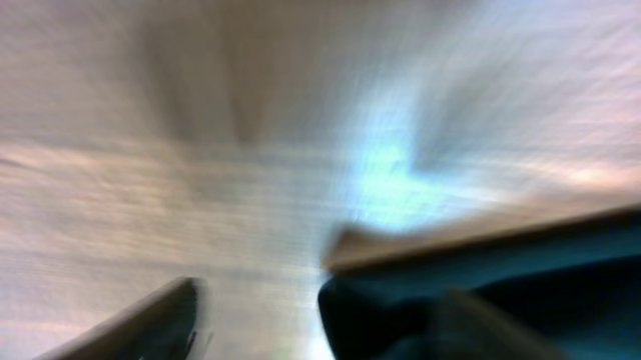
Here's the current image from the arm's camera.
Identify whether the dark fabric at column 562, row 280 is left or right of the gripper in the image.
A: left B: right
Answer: B
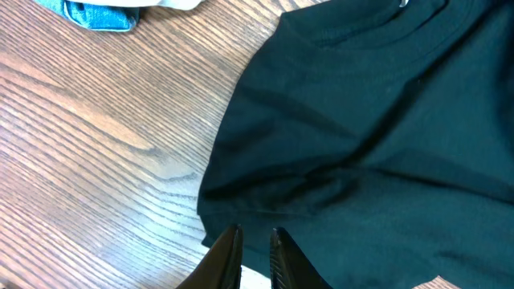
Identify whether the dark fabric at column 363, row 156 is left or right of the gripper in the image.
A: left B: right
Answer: B
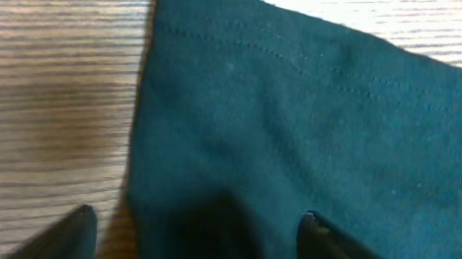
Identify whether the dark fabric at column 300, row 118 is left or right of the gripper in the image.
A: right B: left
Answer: A
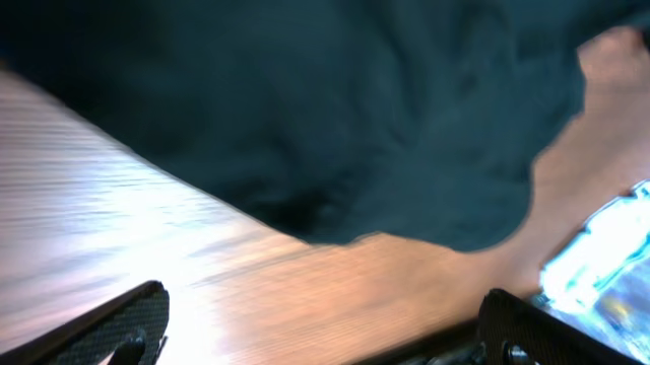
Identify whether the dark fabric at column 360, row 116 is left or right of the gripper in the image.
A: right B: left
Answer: A
